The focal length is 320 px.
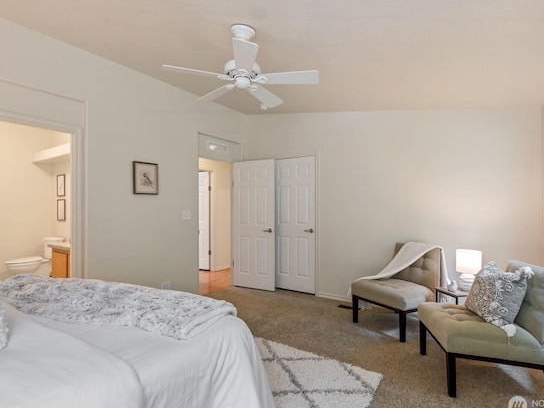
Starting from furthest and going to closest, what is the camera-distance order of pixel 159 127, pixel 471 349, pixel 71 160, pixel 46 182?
pixel 46 182, pixel 159 127, pixel 71 160, pixel 471 349

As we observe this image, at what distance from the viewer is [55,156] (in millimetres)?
4192

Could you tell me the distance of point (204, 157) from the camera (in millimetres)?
4351

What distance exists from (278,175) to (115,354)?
3.78 metres

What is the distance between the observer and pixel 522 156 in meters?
3.43

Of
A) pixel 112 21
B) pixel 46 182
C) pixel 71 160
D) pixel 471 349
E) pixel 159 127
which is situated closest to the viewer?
pixel 471 349

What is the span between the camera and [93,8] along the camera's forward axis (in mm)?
2252

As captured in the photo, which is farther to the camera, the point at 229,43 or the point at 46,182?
the point at 46,182

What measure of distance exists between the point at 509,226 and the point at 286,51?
120 inches

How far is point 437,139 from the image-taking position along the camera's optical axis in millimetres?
3800

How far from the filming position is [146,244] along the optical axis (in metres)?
3.52

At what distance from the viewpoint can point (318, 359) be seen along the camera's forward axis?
2.51m

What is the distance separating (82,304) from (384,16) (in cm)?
245

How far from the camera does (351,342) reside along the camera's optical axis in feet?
9.37

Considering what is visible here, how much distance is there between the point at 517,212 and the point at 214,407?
12.1 feet

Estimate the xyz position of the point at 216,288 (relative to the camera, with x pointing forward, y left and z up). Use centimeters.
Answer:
(482, 83, -127)

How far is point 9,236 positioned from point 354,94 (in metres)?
4.78

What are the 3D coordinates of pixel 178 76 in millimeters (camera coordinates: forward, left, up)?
(3420, 987, 1348)

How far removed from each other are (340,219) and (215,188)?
8.71 feet

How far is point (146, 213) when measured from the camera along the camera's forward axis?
353 cm

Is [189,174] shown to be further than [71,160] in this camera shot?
Yes

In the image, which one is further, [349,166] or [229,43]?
[349,166]

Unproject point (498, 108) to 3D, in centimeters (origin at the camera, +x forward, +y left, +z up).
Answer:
(350, -252, 106)
